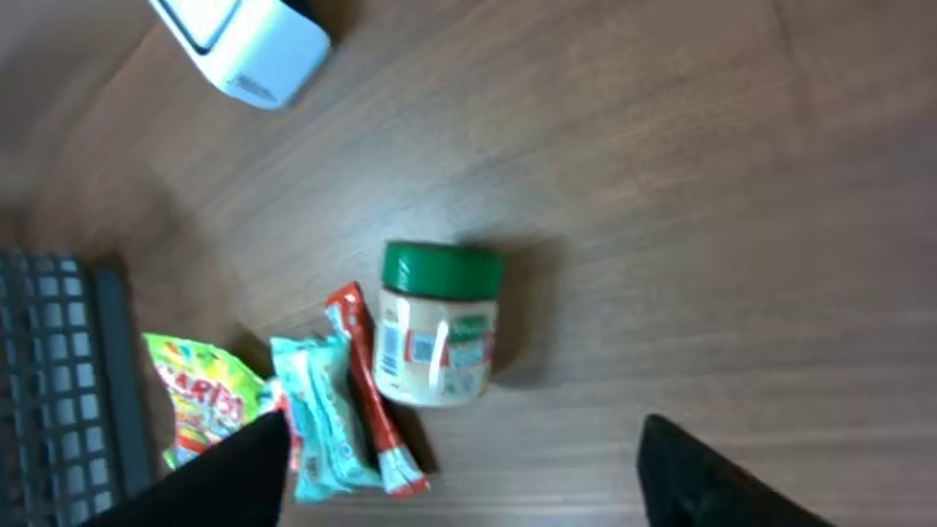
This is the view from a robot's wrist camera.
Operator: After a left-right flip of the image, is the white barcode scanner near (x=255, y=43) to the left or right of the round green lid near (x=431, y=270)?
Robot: Right
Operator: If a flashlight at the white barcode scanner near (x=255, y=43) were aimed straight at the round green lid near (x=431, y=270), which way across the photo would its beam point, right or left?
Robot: Right
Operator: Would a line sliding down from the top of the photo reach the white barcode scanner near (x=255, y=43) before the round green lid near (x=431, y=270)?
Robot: Yes
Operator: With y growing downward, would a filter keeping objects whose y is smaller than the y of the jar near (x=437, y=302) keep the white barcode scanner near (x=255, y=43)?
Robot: Yes
